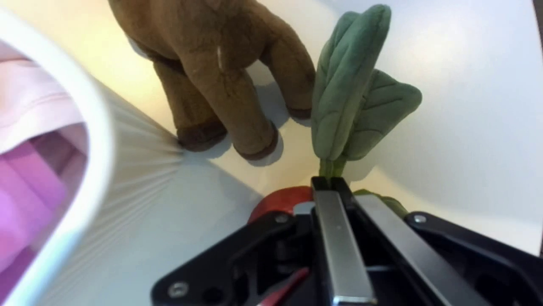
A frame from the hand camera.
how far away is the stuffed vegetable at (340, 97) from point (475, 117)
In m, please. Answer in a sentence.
The Euclidean distance from point (475, 117) to the stuffed vegetable at (340, 97) measures 0.162 m.
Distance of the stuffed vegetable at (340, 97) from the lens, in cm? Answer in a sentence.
The estimated depth of the stuffed vegetable at (340, 97) from the camera is 14.5 cm.
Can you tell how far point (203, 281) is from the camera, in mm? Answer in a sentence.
Point (203, 281) appears at a camera distance of 85 mm.
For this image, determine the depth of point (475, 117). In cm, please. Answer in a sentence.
Point (475, 117) appears at a camera distance of 24.4 cm.
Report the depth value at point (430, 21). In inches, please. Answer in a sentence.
From the lens, point (430, 21) is about 9.4 in away.
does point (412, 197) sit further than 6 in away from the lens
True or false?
True
